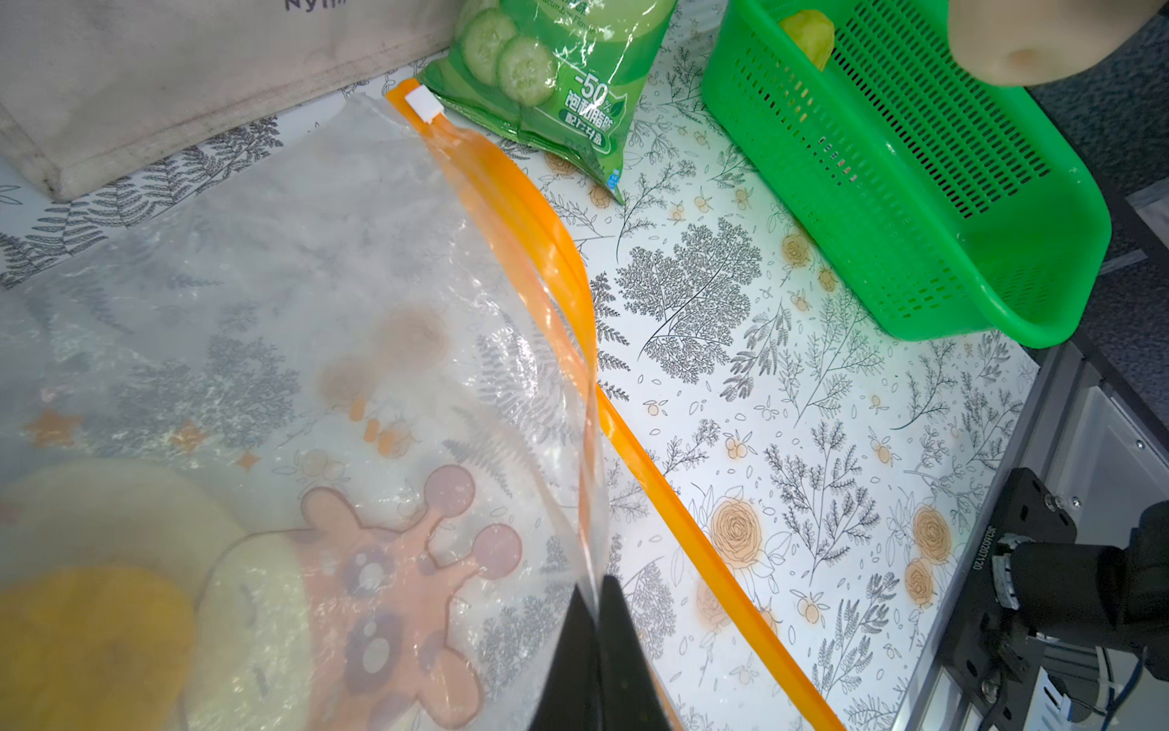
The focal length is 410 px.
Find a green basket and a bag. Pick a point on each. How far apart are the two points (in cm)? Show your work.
Green basket: pixel (944, 196), depth ≈ 44.6 cm
Bag: pixel (545, 67), depth ≈ 25.4 cm
Difference across the image ≈ 41.1 cm
Depth difference = 44.6 − 25.4 = 19.2 cm
Distance = √(difference across the image² + depth difference²) = √(41.1² + 19.2²) = 45.4 cm
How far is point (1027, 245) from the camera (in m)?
0.39
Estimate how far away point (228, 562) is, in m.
0.19
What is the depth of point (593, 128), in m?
0.27
